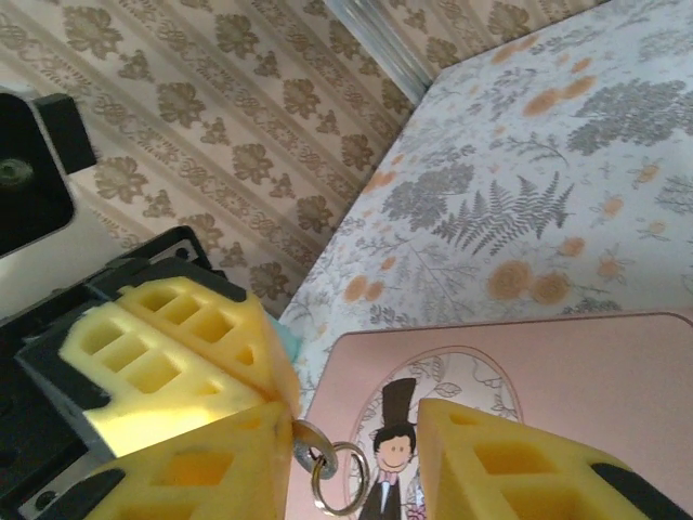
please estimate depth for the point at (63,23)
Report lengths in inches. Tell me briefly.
The z-distance from the camera to the point at (63,23) is 21.5 inches.
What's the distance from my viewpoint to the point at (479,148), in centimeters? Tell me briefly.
The point at (479,148) sits 51.4 centimeters from the camera.
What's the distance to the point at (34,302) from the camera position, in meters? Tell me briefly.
Relative to the camera, the point at (34,302) sits at a depth of 0.131 meters.
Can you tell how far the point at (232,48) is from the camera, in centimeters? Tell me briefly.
Looking through the camera, the point at (232,48) is about 65.1 centimeters away.
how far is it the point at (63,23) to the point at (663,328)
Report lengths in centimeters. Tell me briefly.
From the point at (63,23) to the point at (663,328) it is 71.2 centimeters.
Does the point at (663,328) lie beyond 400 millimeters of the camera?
No.
